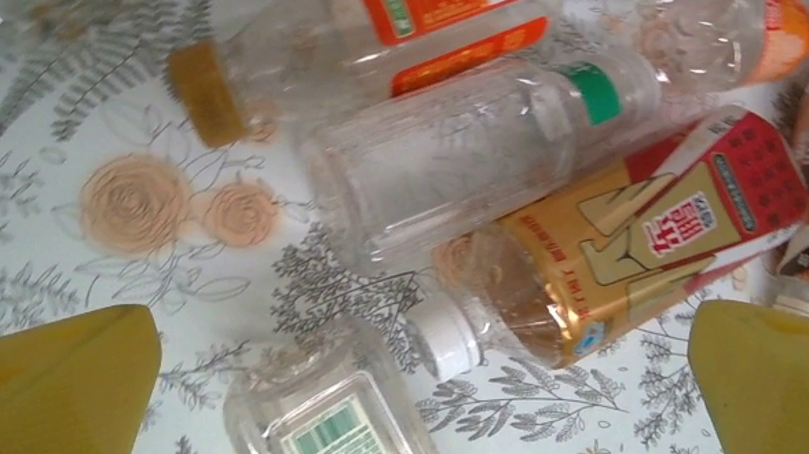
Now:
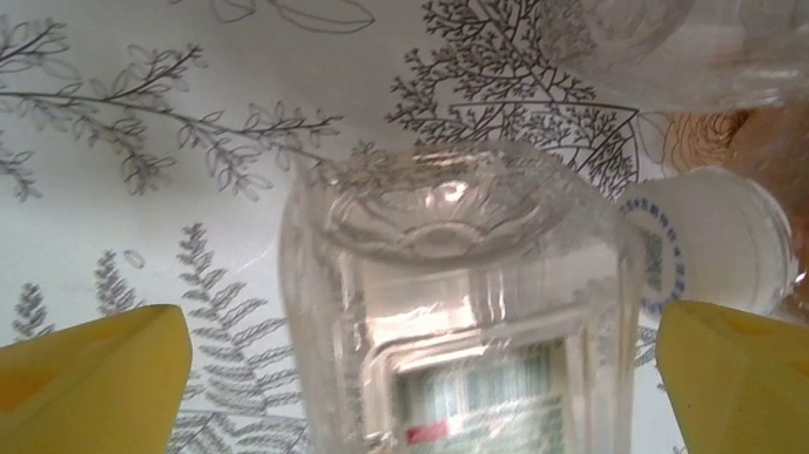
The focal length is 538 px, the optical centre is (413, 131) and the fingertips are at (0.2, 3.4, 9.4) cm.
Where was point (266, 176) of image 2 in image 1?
[216, 391]
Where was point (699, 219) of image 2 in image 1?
[427, 320]
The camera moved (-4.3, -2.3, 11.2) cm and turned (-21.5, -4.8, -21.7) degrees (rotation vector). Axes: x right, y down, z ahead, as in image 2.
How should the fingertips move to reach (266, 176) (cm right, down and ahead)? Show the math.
Match in image 1: (216, 391)
Lens distortion: small
With the camera's turn undone = (216, 391) rotated by (21.5, 4.8, 21.7) degrees = (240, 100)
Disparity in y = 100 - 176 = -76 px
Pixels from centre = 100 - 131 = -31 px
Depth = (focal length * move down - pixels from centre * move ahead) / disparity = (538 * (-2.3) - (-31) * 11.2) / (-76) = (-1237.4 - (-347.2)) / (-76) = -890.2 / (-76) = 11.7 cm
Right of the camera = (x - centre x) * depth / focal length = (266 - 413) * 11.7 / 538 = -3.2 cm
Down from the camera = (y - centre y) * depth / focal length = (176 - 131) * 11.7 / 538 = 1.0 cm
From the fingertips = (right, down, depth) - fingertips = (-3.2, 1.0, 11.7) - (0.2, 3.4, 9.4) = (-3.4, -2.4, 2.3) cm
Between the fingers? no
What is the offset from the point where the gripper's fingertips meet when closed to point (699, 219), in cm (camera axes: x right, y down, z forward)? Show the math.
Match in image 1: (427, 320)
Lens distortion: small
With the camera's turn undone = (427, 320) rotated by (21.5, 4.8, 21.7) degrees = (439, 116)
Disparity in x = 439 - 699 = -260 px
Pixels from centre = 439 - 413 = 26 px
Depth = (focal length * move right - pixels from centre * move ahead) / disparity = (538 * (-4.3) - 26 * 11.2) / (-260) = (-2313.4 - 291.2) / (-260) = -2604.6 / (-260) = 10.0 cm
Right of the camera = (x - centre x) * depth / focal length = (699 - 413) * 10.0 / 538 = 5.3 cm
Down from the camera = (y - centre y) * depth / focal length = (219 - 131) * 10.0 / 538 = 1.6 cm
From the fingertips = (right, down, depth) - fingertips = (5.3, 1.6, 10.0) - (0.2, 3.4, 9.4) = (5.1, -1.8, 0.6) cm
Between the fingers? no
